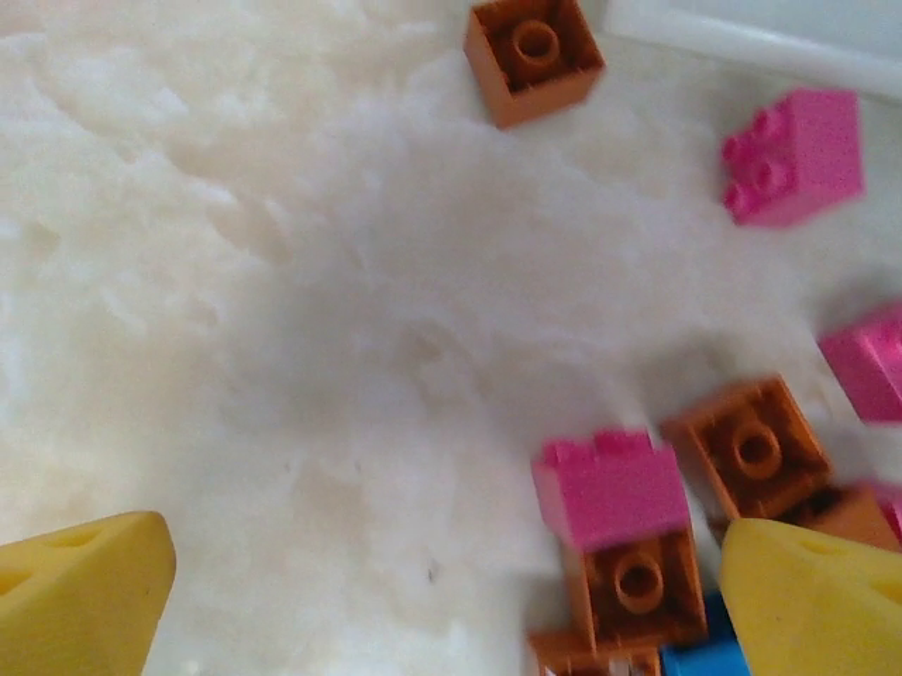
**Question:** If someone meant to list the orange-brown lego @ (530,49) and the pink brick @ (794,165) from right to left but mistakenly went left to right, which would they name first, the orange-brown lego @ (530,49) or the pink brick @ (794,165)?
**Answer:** The orange-brown lego

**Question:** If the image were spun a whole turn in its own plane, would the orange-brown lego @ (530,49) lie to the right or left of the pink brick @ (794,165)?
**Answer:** Left

